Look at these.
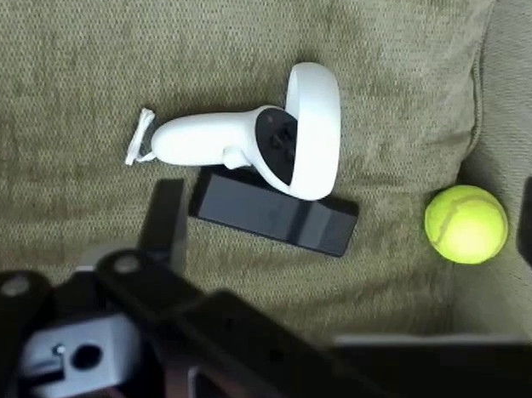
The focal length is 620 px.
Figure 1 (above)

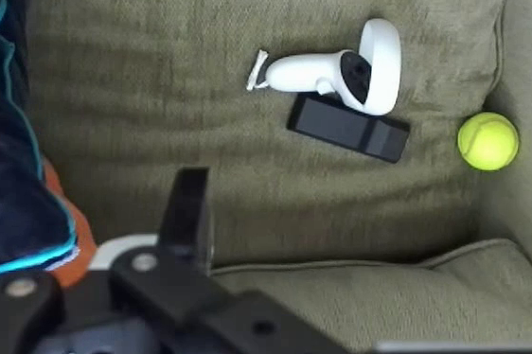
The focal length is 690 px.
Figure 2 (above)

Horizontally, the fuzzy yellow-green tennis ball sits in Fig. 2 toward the right.
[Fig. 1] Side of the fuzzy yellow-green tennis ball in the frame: right.
